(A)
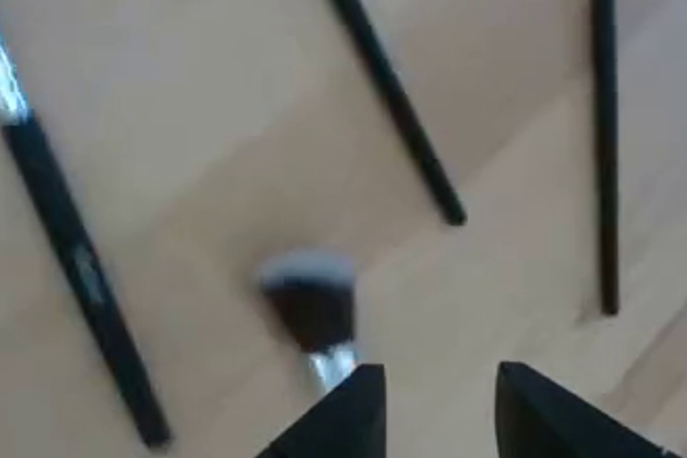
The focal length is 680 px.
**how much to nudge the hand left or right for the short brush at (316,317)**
left 21 mm

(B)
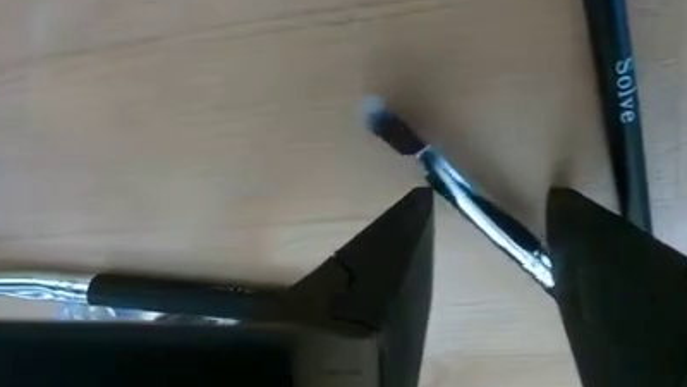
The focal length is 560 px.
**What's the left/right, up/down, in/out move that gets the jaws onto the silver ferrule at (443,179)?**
left 6 mm; up 6 mm; forward 2 mm

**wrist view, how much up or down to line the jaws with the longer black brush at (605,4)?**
up 42 mm

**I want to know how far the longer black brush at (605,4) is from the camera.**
around 86 mm

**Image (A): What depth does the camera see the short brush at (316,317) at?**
around 183 mm

